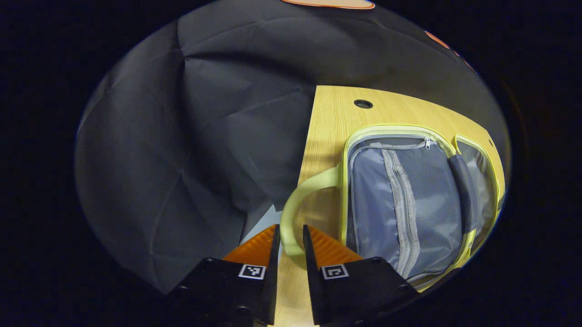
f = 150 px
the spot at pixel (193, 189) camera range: 19.7 in
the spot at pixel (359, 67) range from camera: 12.3 in
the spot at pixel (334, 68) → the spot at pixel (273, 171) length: 21.1 in
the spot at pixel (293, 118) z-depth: 20.5 in
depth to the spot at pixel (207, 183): 22.2 in
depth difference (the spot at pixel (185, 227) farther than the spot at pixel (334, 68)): 3.8 in
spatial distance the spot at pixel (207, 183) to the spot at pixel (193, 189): 3.0 in
